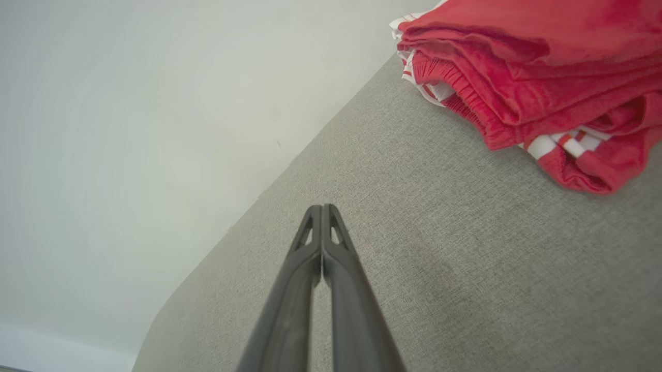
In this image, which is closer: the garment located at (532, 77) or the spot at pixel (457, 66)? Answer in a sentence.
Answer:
The garment located at (532, 77) is nearer.
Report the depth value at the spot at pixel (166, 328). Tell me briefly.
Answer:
450 mm from the camera.
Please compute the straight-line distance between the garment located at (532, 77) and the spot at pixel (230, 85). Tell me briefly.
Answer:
Roughly 555 mm in a straight line.
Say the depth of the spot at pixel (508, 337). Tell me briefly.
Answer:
About 119 mm.
